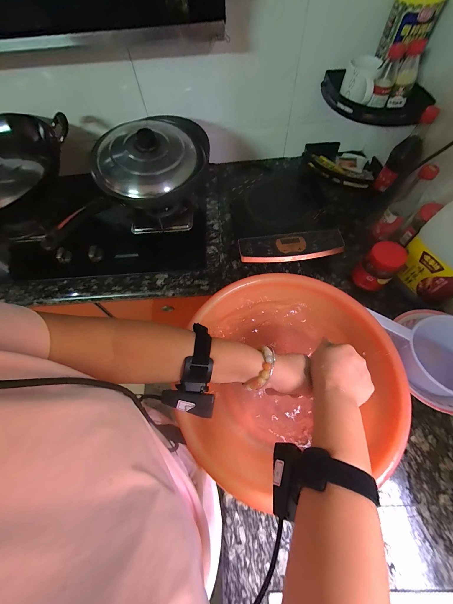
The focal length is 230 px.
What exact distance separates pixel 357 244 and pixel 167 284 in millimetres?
564

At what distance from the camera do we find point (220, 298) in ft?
1.574

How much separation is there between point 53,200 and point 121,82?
44.8 cm

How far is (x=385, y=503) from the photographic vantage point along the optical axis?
417mm

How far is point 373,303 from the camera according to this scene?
0.593 metres

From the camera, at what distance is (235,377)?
0.315 metres

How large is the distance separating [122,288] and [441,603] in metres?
0.833

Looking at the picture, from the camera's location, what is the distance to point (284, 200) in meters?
0.707

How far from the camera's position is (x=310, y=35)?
657mm

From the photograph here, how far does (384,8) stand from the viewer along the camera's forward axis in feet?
1.994

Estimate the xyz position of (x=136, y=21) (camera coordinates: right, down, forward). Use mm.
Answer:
(-196, -610, 511)

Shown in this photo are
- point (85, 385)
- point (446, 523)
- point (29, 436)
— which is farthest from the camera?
point (446, 523)

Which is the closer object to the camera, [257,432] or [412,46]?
[257,432]

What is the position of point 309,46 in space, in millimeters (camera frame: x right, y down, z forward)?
(240, -736, 676)

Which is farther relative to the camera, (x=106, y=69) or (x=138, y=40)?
(x=106, y=69)

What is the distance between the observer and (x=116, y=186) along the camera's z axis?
1.995 feet

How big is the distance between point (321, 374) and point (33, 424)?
11.62 inches

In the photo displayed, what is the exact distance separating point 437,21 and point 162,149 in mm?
740

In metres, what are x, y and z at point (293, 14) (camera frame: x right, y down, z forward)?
(0.177, -0.763, 0.623)

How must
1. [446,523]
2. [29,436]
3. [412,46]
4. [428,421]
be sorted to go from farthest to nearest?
[412,46] > [428,421] > [446,523] > [29,436]

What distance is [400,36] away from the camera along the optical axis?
0.575 metres

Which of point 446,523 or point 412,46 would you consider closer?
point 446,523

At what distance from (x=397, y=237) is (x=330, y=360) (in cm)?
50.8
